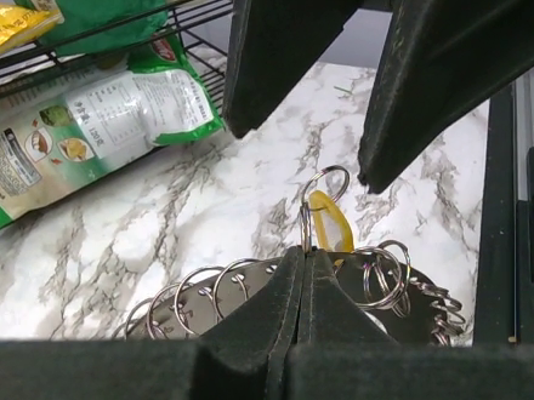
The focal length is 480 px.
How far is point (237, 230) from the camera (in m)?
0.48
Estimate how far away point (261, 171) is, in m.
0.55
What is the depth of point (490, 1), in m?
0.13
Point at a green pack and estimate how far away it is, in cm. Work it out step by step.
Position in the image: (49, 140)
Endpoints: (50, 80), (95, 179)
Span in pixels = √((95 - 50)² + (179 - 80)²) = 109 px
Physical span ≈ 10.7 cm
Depth = focal length · physical span / span in pixels = 480 · 10.7 / 109 = 47.1 cm
